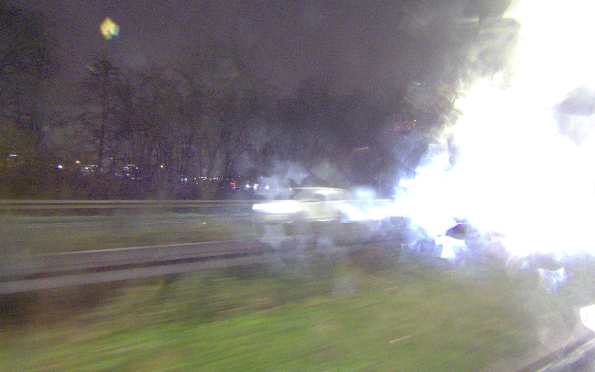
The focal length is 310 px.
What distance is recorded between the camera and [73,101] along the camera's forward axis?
102ft

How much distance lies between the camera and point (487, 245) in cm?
599

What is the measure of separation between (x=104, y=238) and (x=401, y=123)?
21926 mm

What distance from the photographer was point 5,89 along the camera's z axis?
29877mm

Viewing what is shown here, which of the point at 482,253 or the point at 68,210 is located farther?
the point at 68,210

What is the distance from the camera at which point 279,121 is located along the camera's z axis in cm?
1748

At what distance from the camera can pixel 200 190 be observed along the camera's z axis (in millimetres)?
18335

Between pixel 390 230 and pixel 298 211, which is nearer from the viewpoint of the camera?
pixel 390 230

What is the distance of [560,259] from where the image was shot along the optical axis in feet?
19.5

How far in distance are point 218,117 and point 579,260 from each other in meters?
15.7

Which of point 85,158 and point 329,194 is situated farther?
point 85,158

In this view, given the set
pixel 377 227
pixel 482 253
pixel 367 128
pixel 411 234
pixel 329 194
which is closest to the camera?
pixel 377 227

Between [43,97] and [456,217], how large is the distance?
42.6 m

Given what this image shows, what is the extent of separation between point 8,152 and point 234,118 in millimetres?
11596

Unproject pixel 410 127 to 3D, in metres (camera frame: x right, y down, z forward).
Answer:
(9.54, -5.06, 26.37)

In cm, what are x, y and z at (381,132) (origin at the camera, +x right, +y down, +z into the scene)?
(660, -433, 2472)

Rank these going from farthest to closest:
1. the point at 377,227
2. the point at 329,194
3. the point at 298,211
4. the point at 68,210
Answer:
the point at 68,210 → the point at 329,194 → the point at 298,211 → the point at 377,227

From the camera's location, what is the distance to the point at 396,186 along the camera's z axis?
24.0m

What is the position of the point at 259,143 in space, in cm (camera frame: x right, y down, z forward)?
(-237, -256, 1797)

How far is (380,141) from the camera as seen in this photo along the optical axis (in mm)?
30214

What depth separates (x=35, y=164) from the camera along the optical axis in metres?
13.8

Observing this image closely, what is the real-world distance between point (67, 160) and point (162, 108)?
5.32 metres

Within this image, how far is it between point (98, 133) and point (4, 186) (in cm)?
2109
